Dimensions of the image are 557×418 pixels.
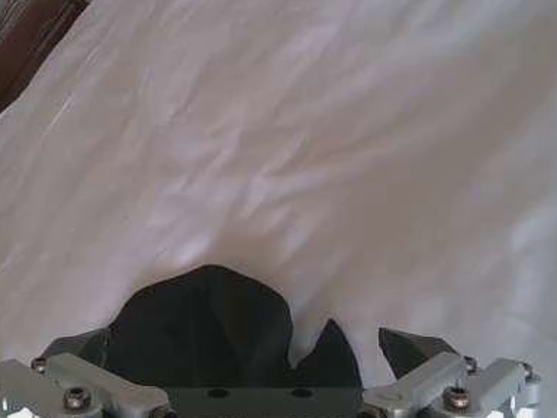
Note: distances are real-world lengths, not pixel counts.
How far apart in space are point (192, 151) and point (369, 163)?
20.7 cm

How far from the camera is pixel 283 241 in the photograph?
372mm

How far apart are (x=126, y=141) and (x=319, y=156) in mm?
315

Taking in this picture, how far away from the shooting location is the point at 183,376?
0.37 meters

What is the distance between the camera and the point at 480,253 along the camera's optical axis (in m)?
0.26

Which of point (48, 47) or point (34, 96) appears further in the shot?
point (48, 47)

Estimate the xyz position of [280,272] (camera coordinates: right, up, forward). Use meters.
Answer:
(0.001, -0.040, 0.361)

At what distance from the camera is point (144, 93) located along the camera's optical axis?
2.163ft

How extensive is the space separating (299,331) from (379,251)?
0.06m

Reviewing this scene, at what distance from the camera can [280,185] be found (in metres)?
0.41

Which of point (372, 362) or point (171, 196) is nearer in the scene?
point (372, 362)

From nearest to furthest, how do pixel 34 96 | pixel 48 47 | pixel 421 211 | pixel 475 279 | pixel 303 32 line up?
pixel 475 279, pixel 421 211, pixel 303 32, pixel 34 96, pixel 48 47

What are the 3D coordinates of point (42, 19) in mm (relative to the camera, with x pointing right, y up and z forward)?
(-1113, 898, 2590)

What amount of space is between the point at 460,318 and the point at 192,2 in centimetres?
55.2

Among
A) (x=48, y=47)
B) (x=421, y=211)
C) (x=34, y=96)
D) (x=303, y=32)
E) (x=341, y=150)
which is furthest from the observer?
(x=48, y=47)

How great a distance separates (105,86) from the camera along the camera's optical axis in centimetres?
80.3

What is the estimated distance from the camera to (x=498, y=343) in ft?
0.77

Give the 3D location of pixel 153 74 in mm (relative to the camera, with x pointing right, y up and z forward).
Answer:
(-148, 159, 662)

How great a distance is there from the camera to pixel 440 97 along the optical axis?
0.34 m

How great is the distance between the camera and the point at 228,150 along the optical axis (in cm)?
47.2

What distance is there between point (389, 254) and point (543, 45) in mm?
128

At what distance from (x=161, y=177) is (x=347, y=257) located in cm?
25.7

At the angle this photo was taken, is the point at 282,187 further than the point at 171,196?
No
